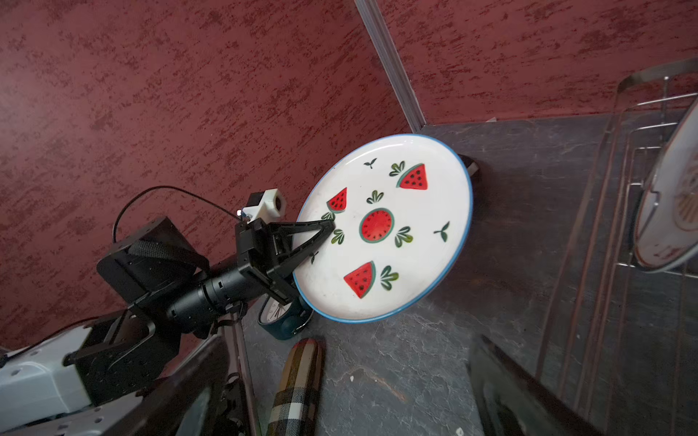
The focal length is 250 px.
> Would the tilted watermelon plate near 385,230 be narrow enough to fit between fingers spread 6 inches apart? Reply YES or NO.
NO
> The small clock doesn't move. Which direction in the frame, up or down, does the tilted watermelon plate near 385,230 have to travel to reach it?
down
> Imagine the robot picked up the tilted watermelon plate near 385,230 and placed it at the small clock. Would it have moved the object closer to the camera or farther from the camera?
farther
